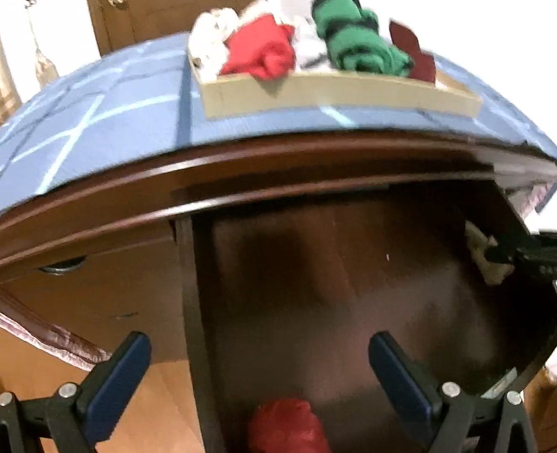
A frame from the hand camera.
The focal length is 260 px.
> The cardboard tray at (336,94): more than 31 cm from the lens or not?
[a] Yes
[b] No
[b]
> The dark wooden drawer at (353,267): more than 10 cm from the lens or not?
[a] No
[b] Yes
[b]
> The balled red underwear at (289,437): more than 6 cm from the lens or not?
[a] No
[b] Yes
[b]
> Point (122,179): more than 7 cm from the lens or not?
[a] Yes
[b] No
[a]
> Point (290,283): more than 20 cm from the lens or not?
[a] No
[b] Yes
[b]
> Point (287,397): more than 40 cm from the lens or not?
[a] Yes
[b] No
[b]
